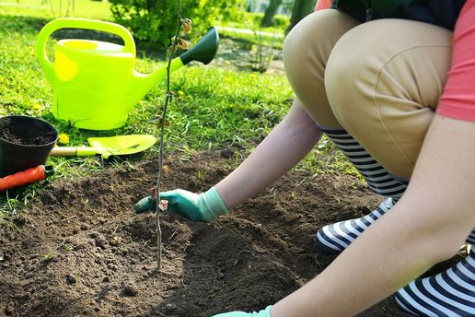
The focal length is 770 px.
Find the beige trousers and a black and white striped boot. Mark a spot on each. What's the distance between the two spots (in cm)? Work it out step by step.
Beige trousers: pixel (370, 80), depth ≈ 117.7 cm
Black and white striped boot: pixel (376, 183), depth ≈ 138.3 cm
Difference across the image ≈ 16.6 cm
Depth difference = 138.3 − 117.7 = 20.6 cm
Distance = √(difference across the image² + depth difference²) = √(16.6² + 20.6²) = 26.5 cm
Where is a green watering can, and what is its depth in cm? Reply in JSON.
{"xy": [104, 73], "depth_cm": 191.8}
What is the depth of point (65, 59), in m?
1.914
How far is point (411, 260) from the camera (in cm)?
108.2
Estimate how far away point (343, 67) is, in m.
1.200
